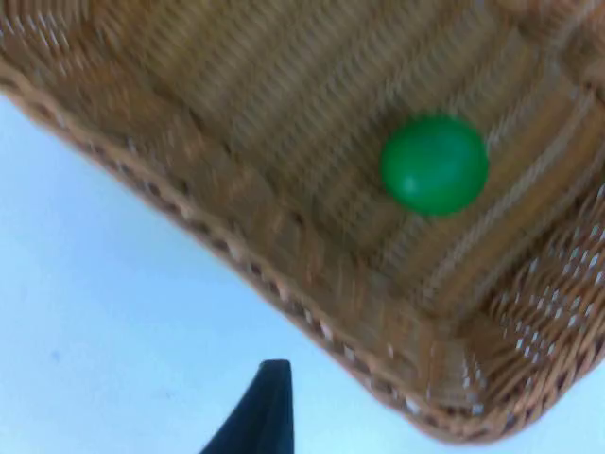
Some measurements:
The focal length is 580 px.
Where would you grab the green ball, its left or right side, to pull it out toward the nearest side edge of the image? Answer: right
Would you be wrong to say the green ball is in neither the centre nor the left of the picture? Answer: no
